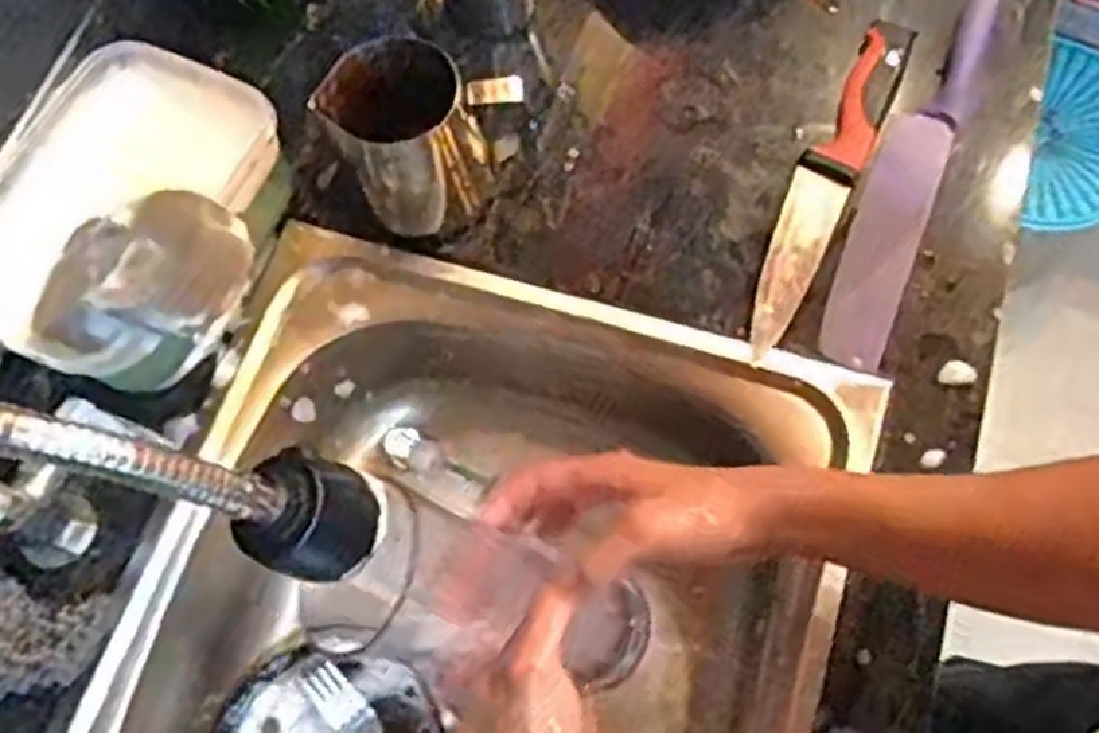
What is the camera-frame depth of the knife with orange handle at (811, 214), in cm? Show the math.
Opposite edges: (886, 45), (750, 348)
Real size across the line of sight ≈ 21.8 cm
Apparent size = √((886 - 750)² + (348 - 45)²) = 332 px
Focal length ≈ 1070 px
Depth = focal length × real size / apparent size = 1070 × 21.8 / 332 = 70.3 cm
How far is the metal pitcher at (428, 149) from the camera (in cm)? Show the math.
Opposite edges: (306, 103), (493, 179)
Real size across the line of sight ≈ 12.6 cm
Apparent size = √((493 - 306)² + (179 - 103)²) = 202 px
Depth = focal length × real size / apparent size = 1070 × 12.6 / 202 = 66.7 cm
